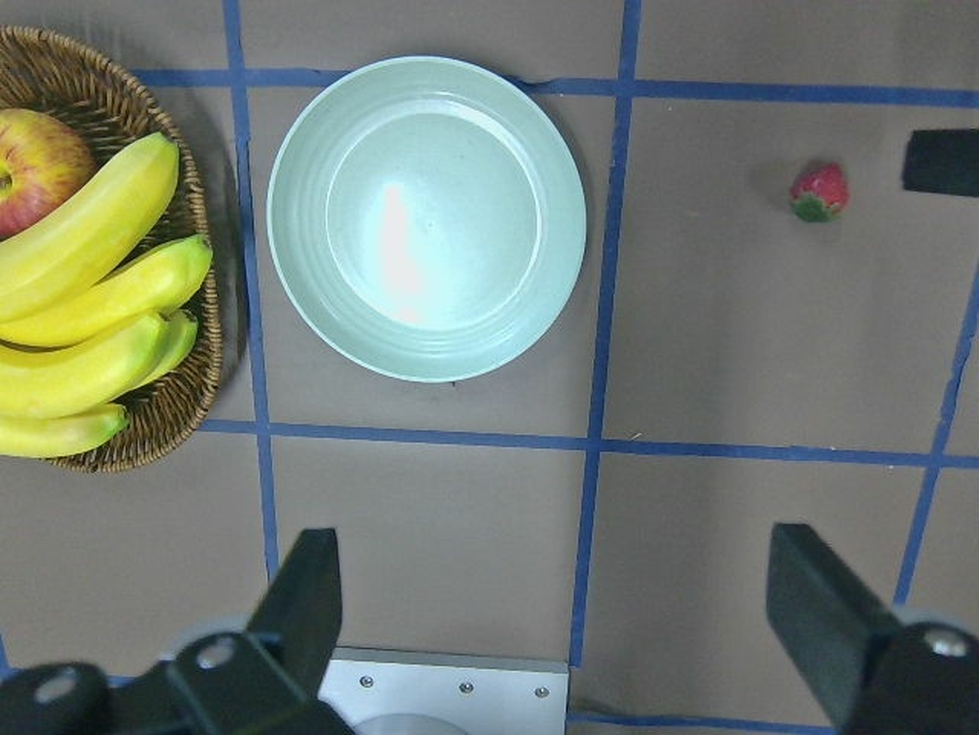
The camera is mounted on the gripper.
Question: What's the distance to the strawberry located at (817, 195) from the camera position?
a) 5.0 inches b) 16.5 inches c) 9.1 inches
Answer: b)

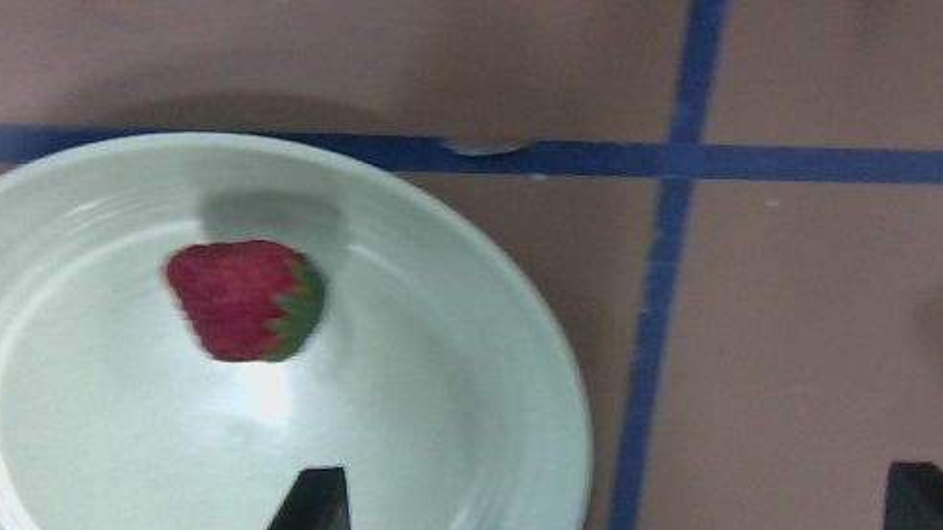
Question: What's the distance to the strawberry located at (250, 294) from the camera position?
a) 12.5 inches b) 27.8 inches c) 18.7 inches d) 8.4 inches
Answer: d)

